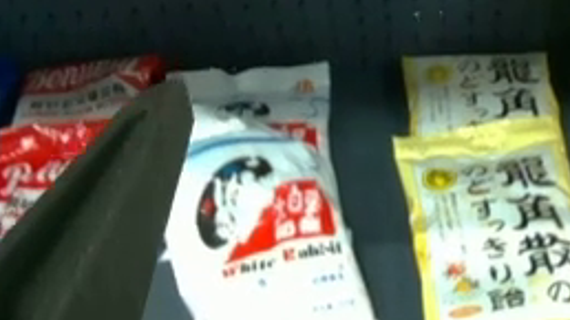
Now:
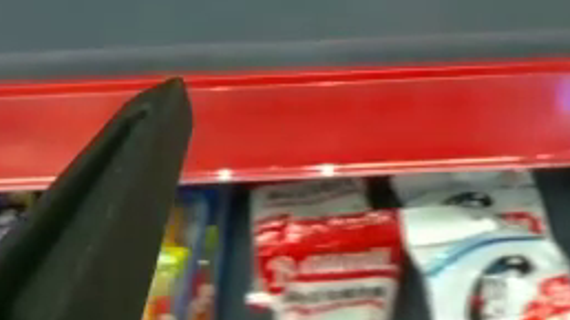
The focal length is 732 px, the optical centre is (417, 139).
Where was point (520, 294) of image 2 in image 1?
[255, 200]
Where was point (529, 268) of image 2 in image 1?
[267, 170]
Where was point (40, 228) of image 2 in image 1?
on the gripper
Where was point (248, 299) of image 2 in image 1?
out of view
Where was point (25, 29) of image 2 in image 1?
out of view
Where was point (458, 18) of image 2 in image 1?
out of view
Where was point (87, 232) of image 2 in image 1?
on the gripper
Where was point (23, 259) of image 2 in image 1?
on the gripper
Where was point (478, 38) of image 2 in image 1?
out of view
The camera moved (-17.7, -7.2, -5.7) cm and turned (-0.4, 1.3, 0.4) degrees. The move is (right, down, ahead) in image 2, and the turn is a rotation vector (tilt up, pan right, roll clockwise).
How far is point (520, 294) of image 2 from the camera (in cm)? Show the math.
In image 1: (255, 200)
Lens distortion: small
Corrected for the turn = (255, 200) rotated by (0.4, -1.3, -0.4) degrees = (238, 196)
Shift in x = 238 − 520 = -282 px
Pixels from centre = 238 − 417 = -179 px
Depth = (focal length × move right − pixels from centre × move ahead) ÷ shift = (732 × (-17.7) − (-179) × (-5.7)) ÷ (-282) = (-12956.4 − 1020.3) ÷ (-282) = -13976.7 ÷ (-282) = 49.6 cm
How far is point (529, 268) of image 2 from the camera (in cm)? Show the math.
In image 1: (267, 170)
Lens distortion: small
Corrected for the turn = (267, 170) rotated by (0.4, -1.3, -0.4) degrees = (250, 166)
Shift in x = 250 − 529 = -279 px
Pixels from centre = 250 − 417 = -167 px
Depth = (focal length × move right − pixels from centre × move ahead) ÷ shift = (732 × (-17.7) − (-167) × (-5.7)) ÷ (-279) = (-12956.4 − 951.9) ÷ (-279) = -13908.3 ÷ (-279) = 49.9 cm
